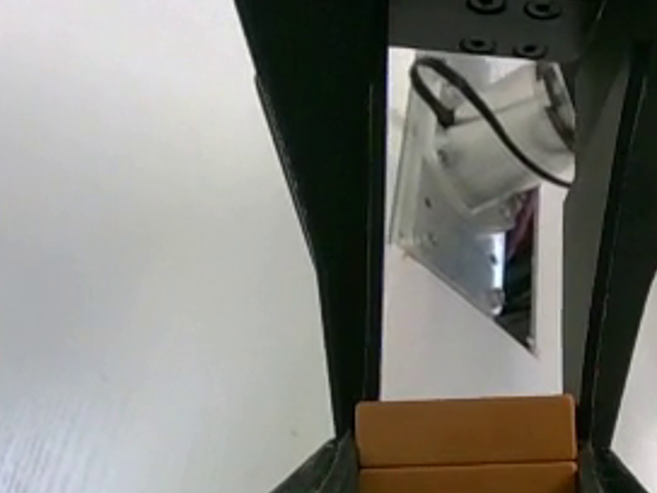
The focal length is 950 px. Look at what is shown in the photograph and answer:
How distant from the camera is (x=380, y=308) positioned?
0.477 feet

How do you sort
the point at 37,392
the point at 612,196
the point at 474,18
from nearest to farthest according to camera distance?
the point at 612,196 → the point at 474,18 → the point at 37,392

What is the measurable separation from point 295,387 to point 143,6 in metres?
0.178

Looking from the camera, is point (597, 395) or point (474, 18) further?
point (474, 18)

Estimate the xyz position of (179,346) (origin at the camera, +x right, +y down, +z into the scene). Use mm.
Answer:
(-57, 40, 385)

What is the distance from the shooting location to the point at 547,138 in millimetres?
525

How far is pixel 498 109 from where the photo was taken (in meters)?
0.540

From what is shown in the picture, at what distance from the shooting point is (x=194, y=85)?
1.475 feet

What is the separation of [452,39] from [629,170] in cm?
5.5

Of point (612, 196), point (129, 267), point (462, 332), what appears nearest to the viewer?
point (612, 196)

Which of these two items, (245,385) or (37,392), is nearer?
(37,392)

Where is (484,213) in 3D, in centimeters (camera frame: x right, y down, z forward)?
(9.4, -2.0, 57.2)

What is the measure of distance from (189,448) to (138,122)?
138 mm

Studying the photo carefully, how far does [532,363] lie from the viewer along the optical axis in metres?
0.561

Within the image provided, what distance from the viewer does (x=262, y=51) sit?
0.127 metres

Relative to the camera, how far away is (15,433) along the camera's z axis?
32.4 cm

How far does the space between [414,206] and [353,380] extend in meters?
0.380

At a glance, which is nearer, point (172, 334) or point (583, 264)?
point (583, 264)

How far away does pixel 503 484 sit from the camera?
0.130 metres

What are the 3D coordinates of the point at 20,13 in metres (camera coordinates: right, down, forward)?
(-0.113, -0.086, 0.396)

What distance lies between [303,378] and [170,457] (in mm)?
83

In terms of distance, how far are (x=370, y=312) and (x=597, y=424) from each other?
0.041 m

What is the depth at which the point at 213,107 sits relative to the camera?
0.454 metres
